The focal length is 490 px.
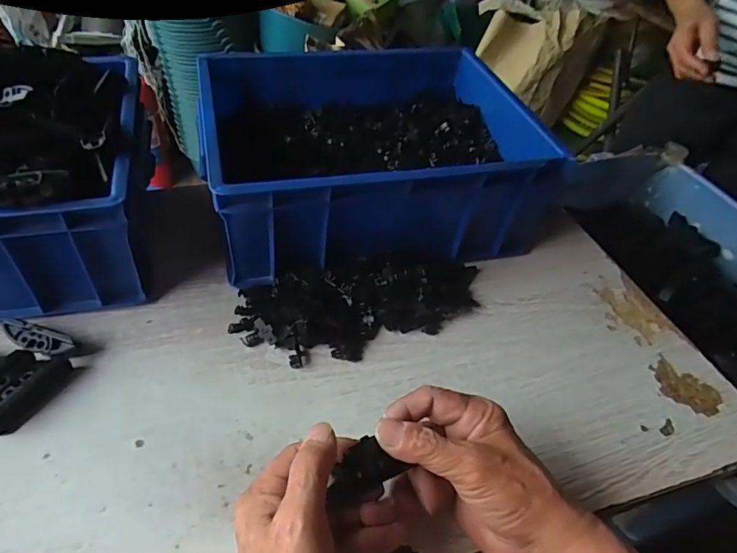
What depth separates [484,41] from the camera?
157.0 cm

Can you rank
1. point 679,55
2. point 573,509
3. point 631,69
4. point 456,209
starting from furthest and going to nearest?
point 631,69 → point 679,55 → point 456,209 → point 573,509

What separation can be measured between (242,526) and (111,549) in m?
0.116

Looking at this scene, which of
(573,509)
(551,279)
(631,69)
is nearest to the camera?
(573,509)

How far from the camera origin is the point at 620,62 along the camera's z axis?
1.532 meters

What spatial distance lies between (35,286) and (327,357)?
0.257 meters

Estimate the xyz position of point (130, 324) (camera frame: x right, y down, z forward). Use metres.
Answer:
(-0.218, 0.044, 0.432)

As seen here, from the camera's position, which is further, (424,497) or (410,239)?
(410,239)

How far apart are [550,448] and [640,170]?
61.1 centimetres

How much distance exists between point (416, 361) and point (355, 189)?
163 mm

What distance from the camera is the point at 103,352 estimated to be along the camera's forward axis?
0.409 m

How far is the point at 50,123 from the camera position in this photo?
390 millimetres

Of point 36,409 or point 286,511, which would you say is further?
point 36,409

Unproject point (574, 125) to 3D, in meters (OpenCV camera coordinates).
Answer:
(0.708, -0.522, 1.735)

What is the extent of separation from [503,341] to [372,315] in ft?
0.419

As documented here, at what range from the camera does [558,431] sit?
0.414 metres

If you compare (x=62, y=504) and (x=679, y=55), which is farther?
(x=679, y=55)

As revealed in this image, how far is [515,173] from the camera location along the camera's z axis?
1.486ft

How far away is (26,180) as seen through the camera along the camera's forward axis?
0.335 m

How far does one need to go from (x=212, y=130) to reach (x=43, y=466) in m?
0.305

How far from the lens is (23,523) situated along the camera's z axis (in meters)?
0.315

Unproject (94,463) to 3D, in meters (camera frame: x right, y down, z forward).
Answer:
(-0.203, 0.138, 0.348)

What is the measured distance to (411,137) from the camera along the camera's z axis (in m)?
0.593
